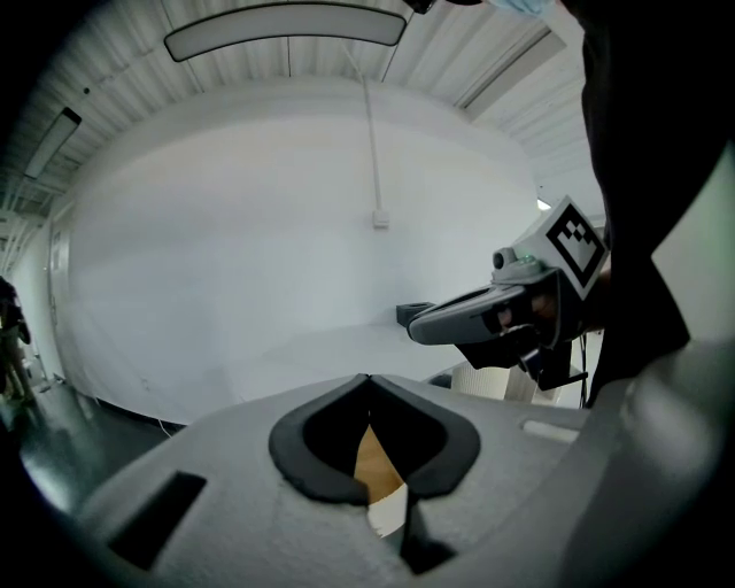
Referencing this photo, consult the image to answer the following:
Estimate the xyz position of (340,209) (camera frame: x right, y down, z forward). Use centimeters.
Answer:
(-14.9, -44.2, 85.3)

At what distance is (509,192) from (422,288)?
4.423 ft

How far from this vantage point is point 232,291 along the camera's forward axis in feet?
2.441

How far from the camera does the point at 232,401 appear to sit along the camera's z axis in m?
0.764

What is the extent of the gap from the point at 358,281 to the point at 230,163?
1.002 m

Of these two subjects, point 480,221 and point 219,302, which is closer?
point 219,302

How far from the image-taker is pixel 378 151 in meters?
0.878

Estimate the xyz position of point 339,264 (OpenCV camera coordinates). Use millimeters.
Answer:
(-152, -147, 873)

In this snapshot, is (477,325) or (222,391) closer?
(477,325)

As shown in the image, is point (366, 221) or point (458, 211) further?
point (458, 211)

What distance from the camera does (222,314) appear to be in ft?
2.413

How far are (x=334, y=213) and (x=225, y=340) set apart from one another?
891mm

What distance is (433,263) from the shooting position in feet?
3.322

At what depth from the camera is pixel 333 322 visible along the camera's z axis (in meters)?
0.884

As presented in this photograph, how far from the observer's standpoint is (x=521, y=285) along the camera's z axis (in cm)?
11.4

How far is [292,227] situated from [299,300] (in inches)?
14.49

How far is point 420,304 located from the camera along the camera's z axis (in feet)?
3.005

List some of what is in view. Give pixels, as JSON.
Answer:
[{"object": "drawer", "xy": [376, 459]}]
